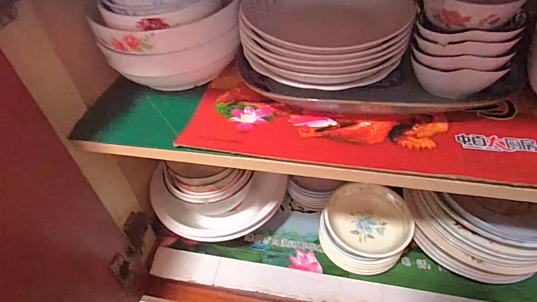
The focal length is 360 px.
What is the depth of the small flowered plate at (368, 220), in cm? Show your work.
Edge pixels: (324, 221), (414, 221)
Real size ≈ 13.4 cm
Apparent size = 414 - 324 = 90 px
Depth = focal length × real size / apparent size = 360 × 13.4 / 90 = 53.6 cm
